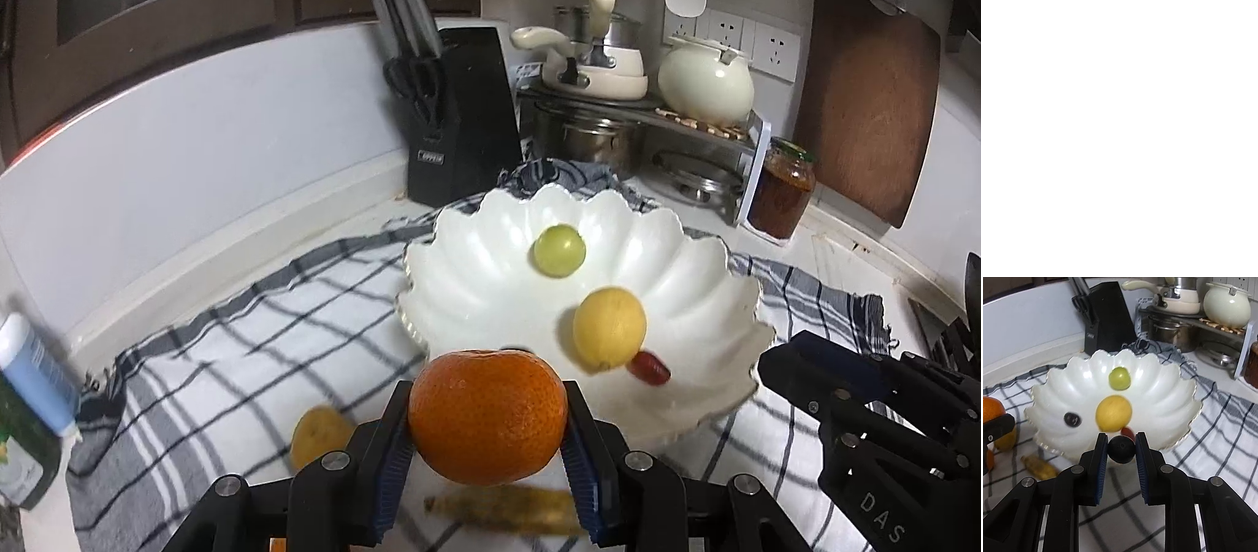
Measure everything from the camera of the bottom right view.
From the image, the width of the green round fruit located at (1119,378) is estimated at 4.6 cm.
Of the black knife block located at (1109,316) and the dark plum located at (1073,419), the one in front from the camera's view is the dark plum.
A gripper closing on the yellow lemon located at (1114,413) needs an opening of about 5.6 cm.
